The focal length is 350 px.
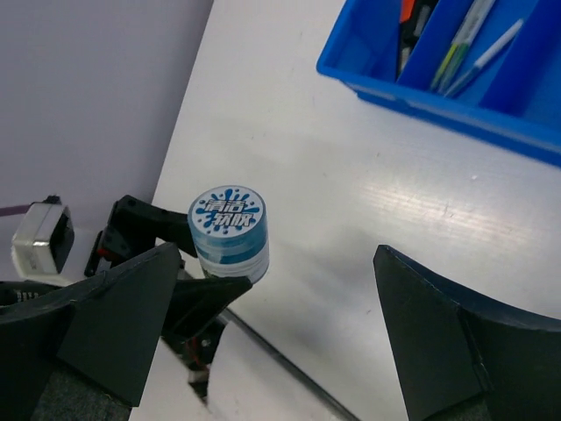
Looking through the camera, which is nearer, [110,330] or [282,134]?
[110,330]

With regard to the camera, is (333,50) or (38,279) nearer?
(38,279)

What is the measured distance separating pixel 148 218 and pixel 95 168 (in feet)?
1.584

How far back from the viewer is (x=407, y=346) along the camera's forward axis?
0.356ft

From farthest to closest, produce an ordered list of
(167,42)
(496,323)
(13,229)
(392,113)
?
(167,42) > (13,229) > (392,113) > (496,323)

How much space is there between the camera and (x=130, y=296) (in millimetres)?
106

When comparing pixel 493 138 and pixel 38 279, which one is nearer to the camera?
pixel 38 279

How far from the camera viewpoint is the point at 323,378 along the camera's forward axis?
402mm

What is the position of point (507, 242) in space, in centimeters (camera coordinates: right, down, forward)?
(19.4, 3.0, 30.1)

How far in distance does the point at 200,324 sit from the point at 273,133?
12.24 inches

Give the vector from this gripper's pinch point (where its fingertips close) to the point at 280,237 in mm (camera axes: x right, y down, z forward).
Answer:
(-6, 22, 334)

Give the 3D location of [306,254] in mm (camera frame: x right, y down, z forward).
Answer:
(24, 61, 448)

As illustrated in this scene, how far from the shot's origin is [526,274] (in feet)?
0.946

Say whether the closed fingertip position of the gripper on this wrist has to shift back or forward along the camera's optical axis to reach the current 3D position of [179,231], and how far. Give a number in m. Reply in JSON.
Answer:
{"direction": "forward", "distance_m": 0.176}

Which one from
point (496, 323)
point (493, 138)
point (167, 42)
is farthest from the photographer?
point (167, 42)

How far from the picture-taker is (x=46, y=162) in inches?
25.29

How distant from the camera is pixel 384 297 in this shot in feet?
0.442

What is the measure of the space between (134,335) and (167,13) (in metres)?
0.781

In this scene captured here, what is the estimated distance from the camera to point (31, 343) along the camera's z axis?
6.6 cm

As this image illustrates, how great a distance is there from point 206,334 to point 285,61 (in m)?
0.445

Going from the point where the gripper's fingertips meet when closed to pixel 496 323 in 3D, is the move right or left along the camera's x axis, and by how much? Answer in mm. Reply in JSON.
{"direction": "right", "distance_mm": 46}

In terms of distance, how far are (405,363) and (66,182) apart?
0.746 metres

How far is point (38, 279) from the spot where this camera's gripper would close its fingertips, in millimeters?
225

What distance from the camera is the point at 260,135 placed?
545mm

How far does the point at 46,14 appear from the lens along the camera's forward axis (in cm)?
58.6

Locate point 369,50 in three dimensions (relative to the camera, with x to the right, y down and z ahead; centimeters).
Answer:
(9.4, -18.3, 39.7)

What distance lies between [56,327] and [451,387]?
0.293ft
